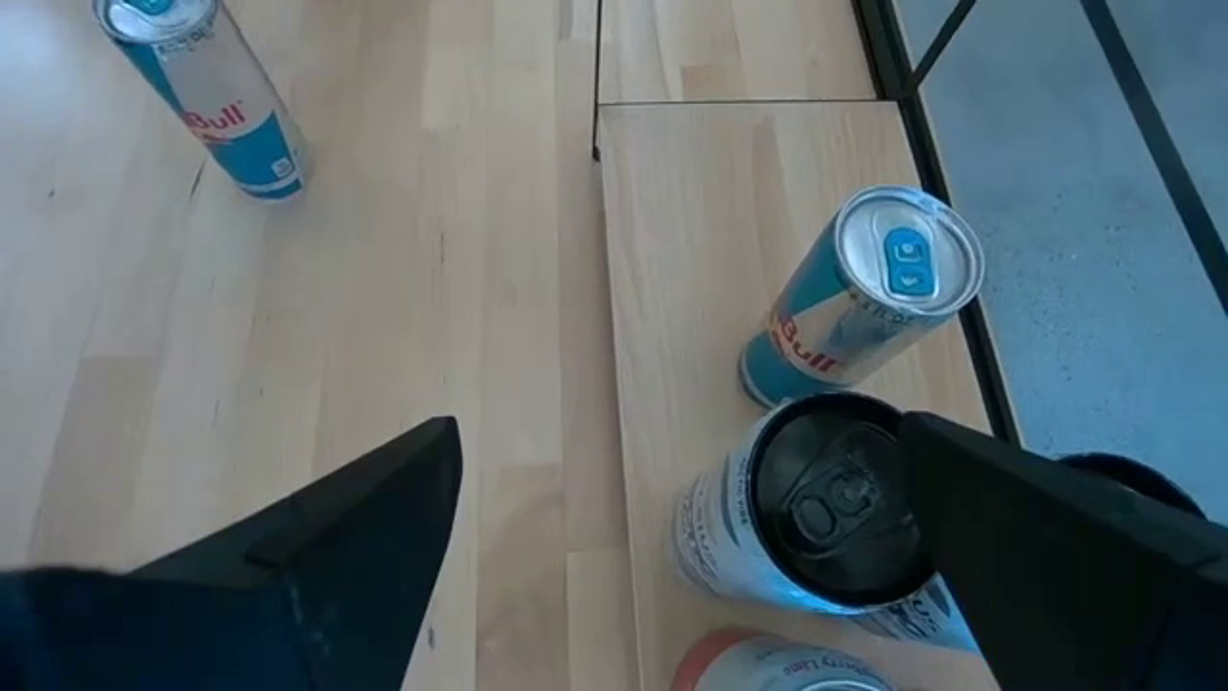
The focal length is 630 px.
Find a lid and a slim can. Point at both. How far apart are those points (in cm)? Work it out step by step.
Lid: pixel (906, 242), depth ~ 21.5 cm
Slim can: pixel (739, 661), depth ~ 22.6 cm
Gap in the image plane ~ 16.0 cm
Depth gap = 22.6 - 21.5 = 1.1 cm
Straight-line distance = sqrt(gap in the image plane**2 + depth gap**2) = sqrt(16.0**2 + 1.1**2) = 16.0 cm
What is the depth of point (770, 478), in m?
0.163
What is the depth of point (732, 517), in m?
0.177
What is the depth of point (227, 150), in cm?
35.1
